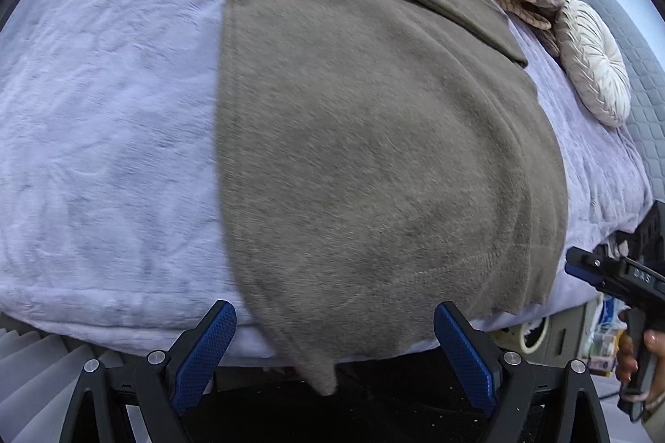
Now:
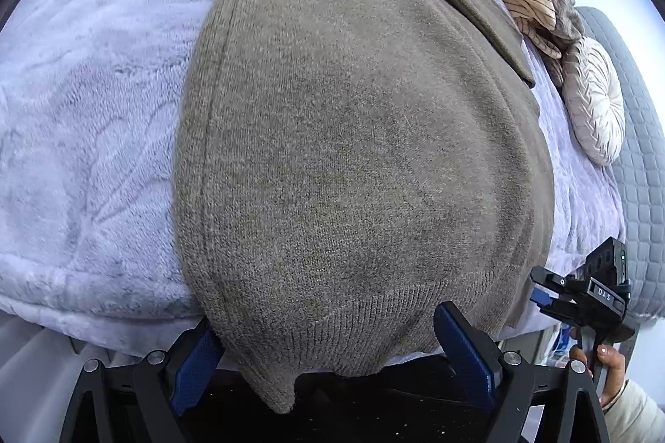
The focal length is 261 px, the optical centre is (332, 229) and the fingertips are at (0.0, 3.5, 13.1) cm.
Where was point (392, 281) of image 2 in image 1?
[396, 271]
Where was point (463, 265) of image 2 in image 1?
[460, 251]
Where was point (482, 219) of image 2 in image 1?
[472, 209]
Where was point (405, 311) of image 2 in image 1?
[414, 295]
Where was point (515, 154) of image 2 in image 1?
[502, 143]
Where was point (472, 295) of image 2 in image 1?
[477, 276]
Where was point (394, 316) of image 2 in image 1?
[405, 300]
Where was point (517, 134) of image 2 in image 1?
[502, 124]
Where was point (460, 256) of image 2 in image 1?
[455, 244]
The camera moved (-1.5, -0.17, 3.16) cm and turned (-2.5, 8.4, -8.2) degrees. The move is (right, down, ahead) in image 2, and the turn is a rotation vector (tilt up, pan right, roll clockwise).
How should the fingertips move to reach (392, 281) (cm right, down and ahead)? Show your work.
In image 1: (396, 271)
Lens distortion: small
Without the rotation = (396, 271) rotated by (2.5, -8.4, 8.2) degrees = (351, 264)
Shift in x = 351 − 392 = -41 px
Pixels from centre = 351 − 332 = 19 px
Depth = (focal length × move right − pixels from centre × move ahead) ÷ shift = (261 × (-1.5) − 19 × 3.16) ÷ (-41) = (-391.5 − 60.04) ÷ (-41) = -451.54 ÷ (-41) = 11.0 cm
Right of the camera = (x − centre x) × depth ÷ focal length = (392 − 332) × 11.0 ÷ 261 = 2.5 cm
Down from the camera = (y − centre y) × depth ÷ focal length = (281 − 229) × 11.0 ÷ 261 = 2.2 cm
Offset = (right, down, depth) − fingertips = (2.5, 2.2, 11.0) − (0.0, 3.5, 13.1) = (2.5, -1.3, -2.1) cm
Would closing now pinch that exact spot? maybe
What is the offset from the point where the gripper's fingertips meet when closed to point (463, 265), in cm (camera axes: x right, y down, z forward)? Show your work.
In image 1: (460, 251)
Lens distortion: large, but it has little effect on this depth
Without the rotation = (460, 251) rotated by (2.5, -8.4, 8.2) degrees = (412, 253)
Shift in x = 412 − 463 = -51 px
Pixels from centre = 412 − 332 = 80 px
Depth = (focal length × move right − pixels from centre × move ahead) ÷ shift = (261 × (-1.5) − 80 × 3.16) ÷ (-51) = (-391.5 − 252.8) ÷ (-51) = -644.3 ÷ (-51) = 12.6 cm
Right of the camera ≈ 7.1 cm
Down from the camera ≈ 2.0 cm
Offset = (right, down, depth) − fingertips = (7.1, 2.0, 12.6) − (0.0, 3.5, 13.1) = (7.1, -1.5, -0.5) cm
Would closing now pinch that exact spot? no
